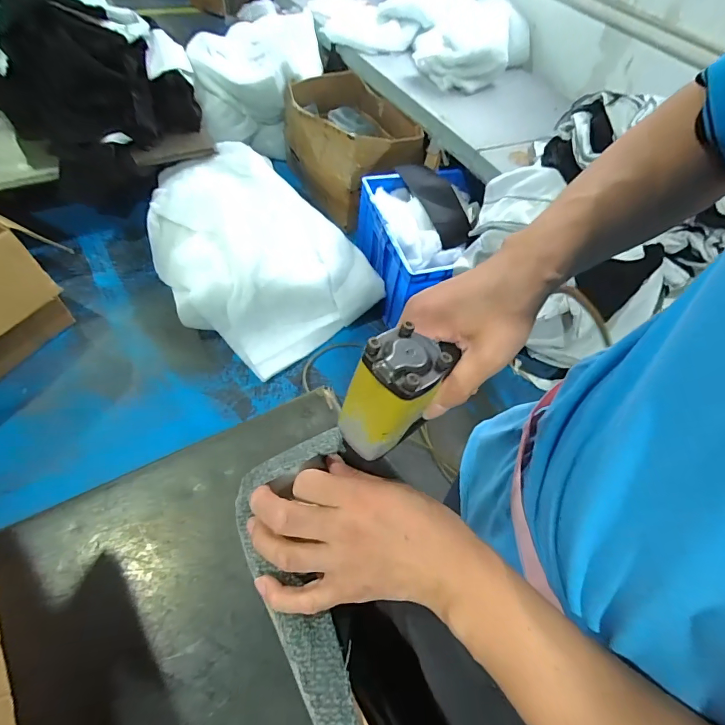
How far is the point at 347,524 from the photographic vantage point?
10.72 inches

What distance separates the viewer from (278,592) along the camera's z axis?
10.77 inches

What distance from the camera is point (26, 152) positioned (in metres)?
1.380

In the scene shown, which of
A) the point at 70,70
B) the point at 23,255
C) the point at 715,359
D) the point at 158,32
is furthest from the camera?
the point at 158,32

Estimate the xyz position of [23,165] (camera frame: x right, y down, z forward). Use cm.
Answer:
(-112.8, -65.7, 136.3)

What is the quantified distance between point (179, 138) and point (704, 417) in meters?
1.886

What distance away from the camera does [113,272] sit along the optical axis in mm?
1543

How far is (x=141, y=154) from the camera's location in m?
1.517

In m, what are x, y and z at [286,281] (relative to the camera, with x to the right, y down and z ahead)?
(-0.256, -0.272, 1.383)

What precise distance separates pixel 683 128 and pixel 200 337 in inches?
55.83

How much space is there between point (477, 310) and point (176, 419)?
49.91 inches

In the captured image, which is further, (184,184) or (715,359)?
(184,184)

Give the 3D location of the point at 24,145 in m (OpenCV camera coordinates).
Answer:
(-1.128, -0.723, 1.367)

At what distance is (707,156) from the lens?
288 mm

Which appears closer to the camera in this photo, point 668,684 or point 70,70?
point 668,684

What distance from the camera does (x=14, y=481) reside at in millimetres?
1144

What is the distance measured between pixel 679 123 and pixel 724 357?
0.215 m

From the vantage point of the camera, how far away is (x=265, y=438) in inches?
33.24

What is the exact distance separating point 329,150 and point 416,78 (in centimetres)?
60.0

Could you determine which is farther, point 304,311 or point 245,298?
point 304,311

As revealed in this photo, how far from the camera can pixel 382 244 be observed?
4.682 feet

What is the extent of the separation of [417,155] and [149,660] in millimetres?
1730

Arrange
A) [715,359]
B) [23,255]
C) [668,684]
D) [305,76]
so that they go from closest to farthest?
1. [715,359]
2. [668,684]
3. [23,255]
4. [305,76]
